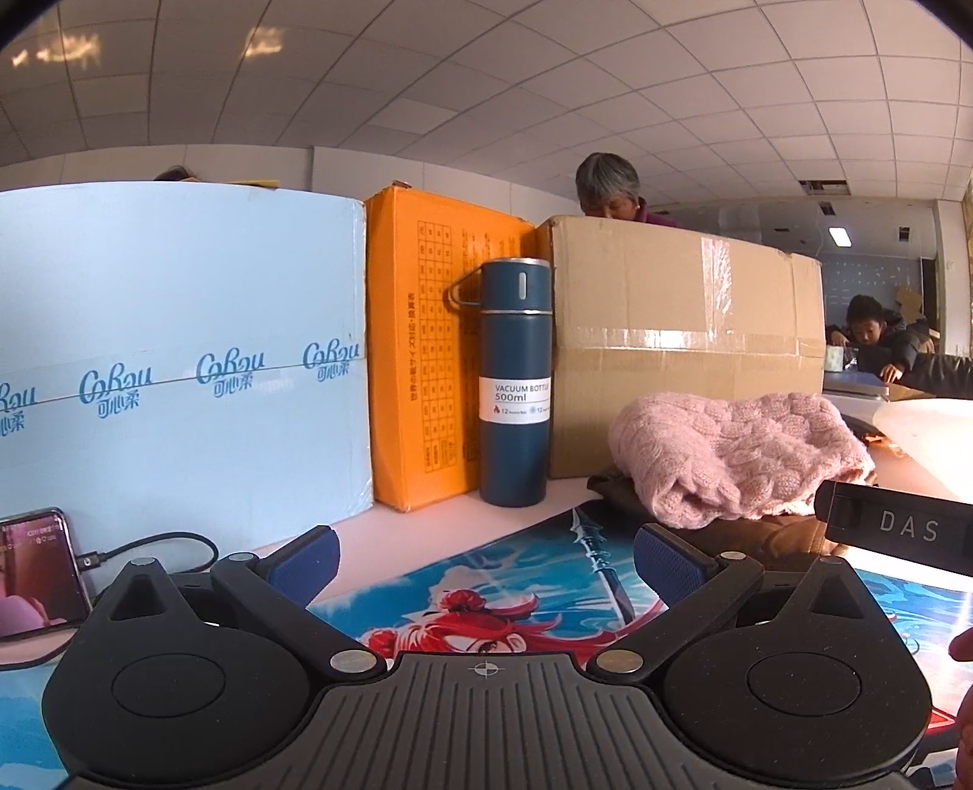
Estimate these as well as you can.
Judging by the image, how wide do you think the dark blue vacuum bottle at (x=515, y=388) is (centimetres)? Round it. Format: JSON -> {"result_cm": 6}
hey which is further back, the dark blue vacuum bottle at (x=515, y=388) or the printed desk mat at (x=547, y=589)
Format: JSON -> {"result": "dark blue vacuum bottle"}
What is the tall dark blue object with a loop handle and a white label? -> It is a vacuum bottle.
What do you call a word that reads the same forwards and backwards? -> A word like that is called a palindrome.
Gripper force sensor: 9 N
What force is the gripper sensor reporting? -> 9 N
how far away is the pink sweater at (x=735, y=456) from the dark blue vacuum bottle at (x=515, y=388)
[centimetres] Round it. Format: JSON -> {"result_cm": 19}
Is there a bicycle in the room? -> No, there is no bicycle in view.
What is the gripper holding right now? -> Nothing, it's empty.
